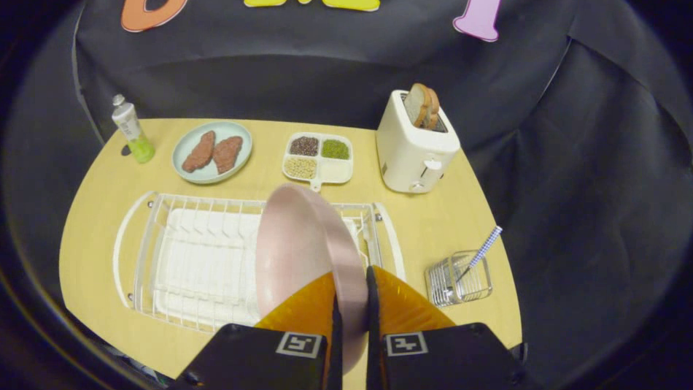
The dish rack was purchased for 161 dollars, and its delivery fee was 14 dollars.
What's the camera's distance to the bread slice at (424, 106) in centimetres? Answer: 42.9 centimeters
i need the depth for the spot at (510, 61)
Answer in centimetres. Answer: 51.7 centimeters
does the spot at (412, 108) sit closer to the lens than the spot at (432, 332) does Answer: nope
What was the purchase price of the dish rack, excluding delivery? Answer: 161 dollars
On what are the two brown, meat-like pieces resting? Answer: They are resting on a round, pale blue plate.
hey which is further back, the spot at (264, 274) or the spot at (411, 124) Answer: the spot at (411, 124)
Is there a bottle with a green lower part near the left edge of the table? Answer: Yes, a bottle with a green lower part stands near the left edge of the table.
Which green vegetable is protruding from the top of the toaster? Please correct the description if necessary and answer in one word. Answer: Bread
